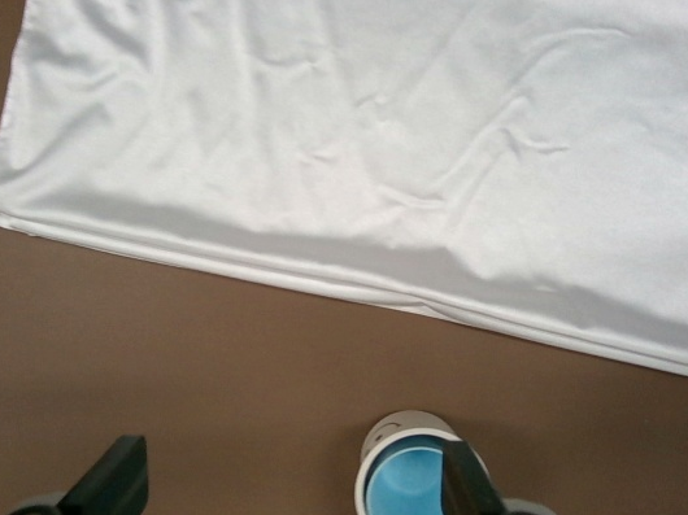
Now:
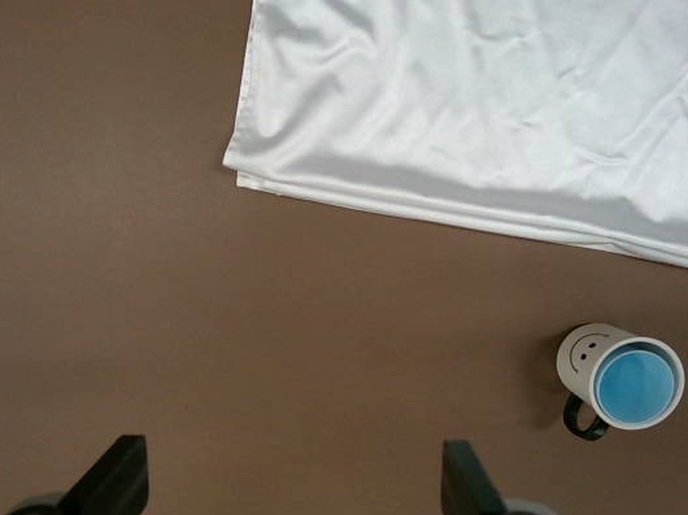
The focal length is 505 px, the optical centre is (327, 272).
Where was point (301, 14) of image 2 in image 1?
[69, 40]
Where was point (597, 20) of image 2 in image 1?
[401, 43]
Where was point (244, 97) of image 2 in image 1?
[5, 127]
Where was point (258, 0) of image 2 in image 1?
[25, 26]
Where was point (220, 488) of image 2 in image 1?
out of view
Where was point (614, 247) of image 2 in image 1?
[431, 309]
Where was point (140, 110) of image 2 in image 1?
out of view
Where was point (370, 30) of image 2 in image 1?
[142, 56]
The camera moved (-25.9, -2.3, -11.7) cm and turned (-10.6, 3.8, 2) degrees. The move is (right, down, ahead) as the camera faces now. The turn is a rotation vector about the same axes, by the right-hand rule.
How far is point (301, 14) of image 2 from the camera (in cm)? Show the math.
In image 1: (69, 40)
Lens distortion: small
Corrected for the turn = (69, 40) rotated by (10.6, -3.8, -2) degrees = (-19, -86)
Disparity in x = -19 - 301 = -320 px
Pixels from centre = -19 - 327 = -346 px
Depth = (focal length * move right - pixels from centre * move ahead) / disparity = (505 * (-25.9) - (-346) * (-11.7)) / (-320) = (-13079.5 - 4048.2) / (-320) = -17127.7 / (-320) = 53.5 cm
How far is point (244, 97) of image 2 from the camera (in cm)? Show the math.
In image 1: (5, 127)
Lens distortion: small
Corrected for the turn = (5, 127) rotated by (10.6, -3.8, -2) degrees = (-79, 22)
Disparity in x = -79 - 244 = -323 px
Pixels from centre = -79 - 327 = -406 px
Depth = (focal length * move right - pixels from centre * move ahead) / disparity = (505 * (-25.9) - (-406) * (-11.7)) / (-323) = (-13079.5 - 4750.2) / (-323) = -17829.7 / (-323) = 55.2 cm
